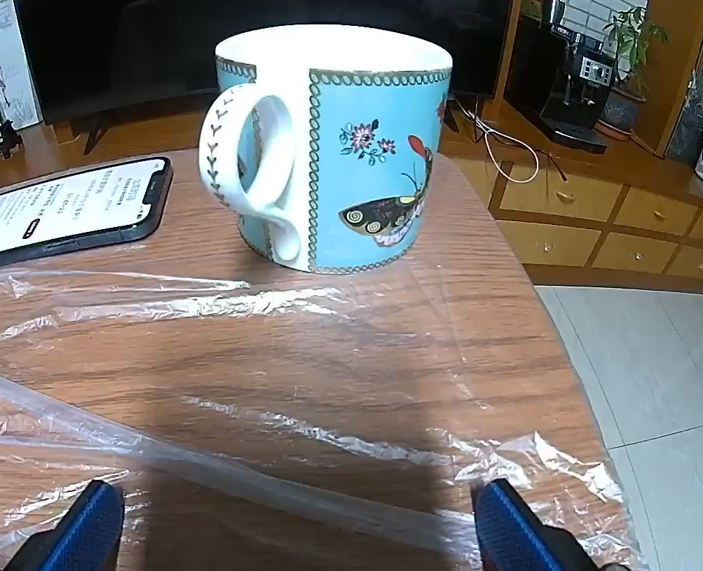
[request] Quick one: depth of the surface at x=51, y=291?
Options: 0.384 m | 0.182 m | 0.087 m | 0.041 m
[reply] 0.182 m
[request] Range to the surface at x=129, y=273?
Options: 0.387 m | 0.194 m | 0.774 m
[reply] 0.194 m
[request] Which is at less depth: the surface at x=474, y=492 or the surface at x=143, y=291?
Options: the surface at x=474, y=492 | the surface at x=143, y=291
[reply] the surface at x=474, y=492
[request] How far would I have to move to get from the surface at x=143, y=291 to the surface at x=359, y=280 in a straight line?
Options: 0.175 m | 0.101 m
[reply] 0.101 m
